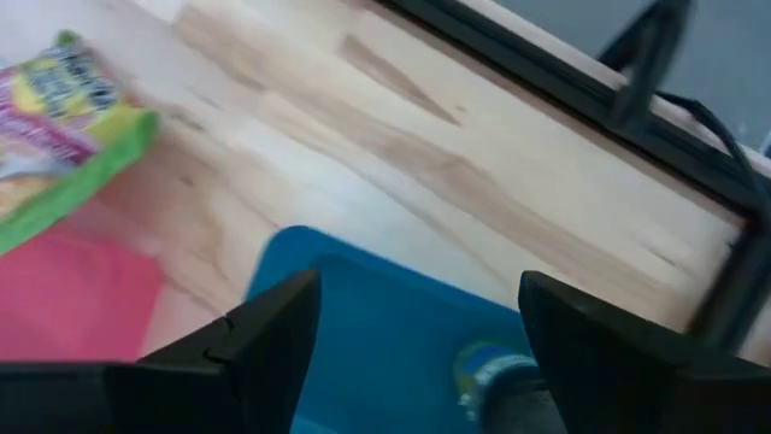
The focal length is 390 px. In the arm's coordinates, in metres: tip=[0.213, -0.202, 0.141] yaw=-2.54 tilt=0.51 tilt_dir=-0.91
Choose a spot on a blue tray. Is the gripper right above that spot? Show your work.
Blue tray: at (400, 321)
Going straight down, the gripper lands at: (410, 283)
Error right in the picture ≈ -0.007 m
Error up in the picture ≈ -0.026 m
Picture right, in the arm's axes = (cos(yaw), sin(yaw)) = (cos(-2.54), sin(-2.54)) = (-0.824, -0.566)
Picture up, in the arm's axes = (-sin(yaw), cos(yaw)) = (0.566, -0.824)
Move = error right × picture right + error up × picture up = -0.007 × (-0.824, -0.566) + (-0.026) × (0.566, -0.824) = (-0.009, 0.025) m
Goal = tip + move = (0.213, -0.202) + (-0.009, 0.025) = (0.204, -0.177) m
Length of the move = √((-0.009)² + 0.025²) = 0.027 m
Lined up (within 0.02 m)? 0.027 ≥ 0.02, so no
